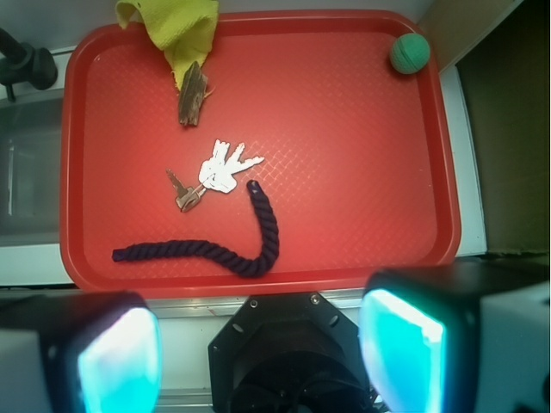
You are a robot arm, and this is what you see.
1. Give the depth of pixel (164, 75) relative to the camera. Reply in plain English.
I'd say 304 millimeters.
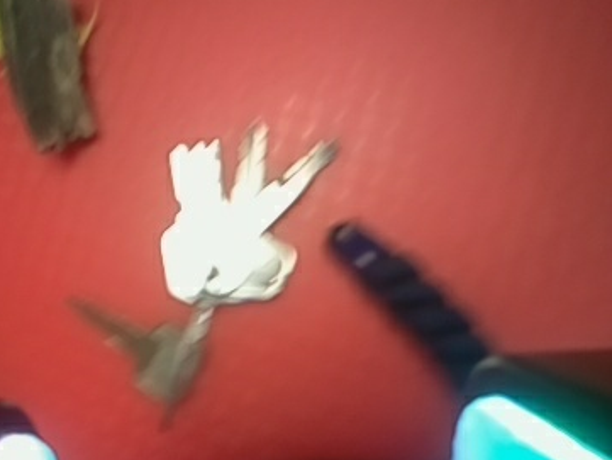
2. Give the depth of pixel (168, 116) relative to the camera. Reply in plain English.
I'd say 185 millimeters.
